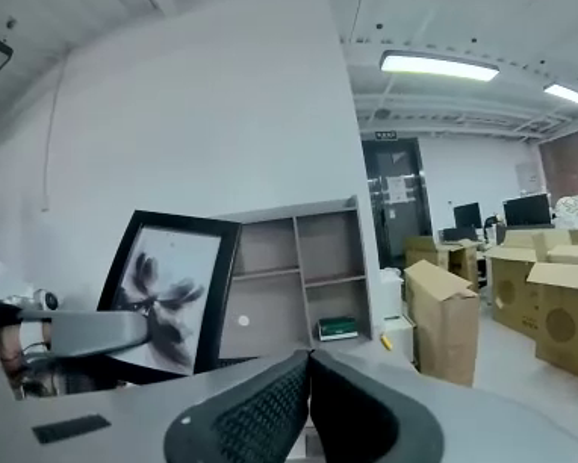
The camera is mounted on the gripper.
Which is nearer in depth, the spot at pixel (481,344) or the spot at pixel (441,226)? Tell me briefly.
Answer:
The spot at pixel (481,344), I think.
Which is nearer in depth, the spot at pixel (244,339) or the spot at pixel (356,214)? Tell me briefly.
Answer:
The spot at pixel (356,214), I think.
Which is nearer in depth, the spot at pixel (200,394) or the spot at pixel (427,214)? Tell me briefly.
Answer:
The spot at pixel (200,394), I think.
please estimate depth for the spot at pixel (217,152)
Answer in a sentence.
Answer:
It's about 104.0 centimetres away.
